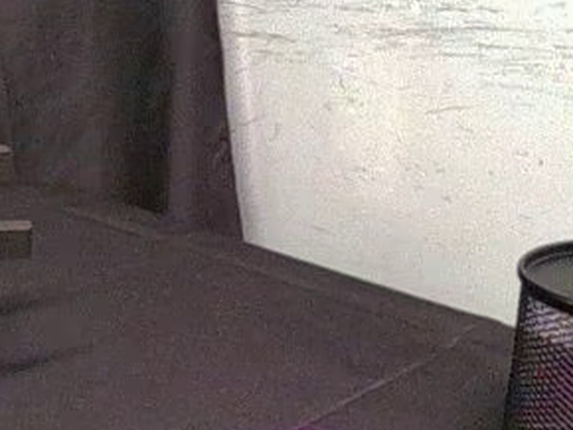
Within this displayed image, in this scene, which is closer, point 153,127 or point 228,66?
point 153,127

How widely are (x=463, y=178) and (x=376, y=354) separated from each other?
16.29 inches

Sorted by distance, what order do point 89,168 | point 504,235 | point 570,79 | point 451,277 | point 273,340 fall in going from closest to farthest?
point 273,340 < point 570,79 < point 504,235 < point 451,277 < point 89,168

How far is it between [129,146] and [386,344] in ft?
1.84

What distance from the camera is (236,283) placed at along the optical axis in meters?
0.58

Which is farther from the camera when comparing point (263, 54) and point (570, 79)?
point (263, 54)

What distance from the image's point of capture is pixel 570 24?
0.73 m

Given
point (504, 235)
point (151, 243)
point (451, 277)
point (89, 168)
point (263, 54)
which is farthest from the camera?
point (263, 54)

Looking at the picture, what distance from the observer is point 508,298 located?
0.81 m

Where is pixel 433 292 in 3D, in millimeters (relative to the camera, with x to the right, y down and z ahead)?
(165, 90, 888)

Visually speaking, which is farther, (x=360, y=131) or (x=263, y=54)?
(x=263, y=54)

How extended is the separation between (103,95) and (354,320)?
1.735 ft

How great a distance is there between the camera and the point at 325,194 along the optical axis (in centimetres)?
99.1

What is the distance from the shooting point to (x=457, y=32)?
0.81 meters

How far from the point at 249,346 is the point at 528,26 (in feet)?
1.47

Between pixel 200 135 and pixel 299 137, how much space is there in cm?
12.5

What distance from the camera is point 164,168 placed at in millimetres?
985

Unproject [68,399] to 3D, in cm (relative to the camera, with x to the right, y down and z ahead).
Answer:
(-11.7, 9.9, 40.3)

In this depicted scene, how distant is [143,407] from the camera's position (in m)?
0.40

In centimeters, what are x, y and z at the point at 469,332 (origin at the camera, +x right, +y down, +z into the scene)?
(11.4, 7.4, 49.1)

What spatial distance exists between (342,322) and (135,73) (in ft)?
1.78

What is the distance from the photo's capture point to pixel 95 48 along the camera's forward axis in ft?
2.97

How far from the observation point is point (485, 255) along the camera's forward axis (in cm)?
83.0
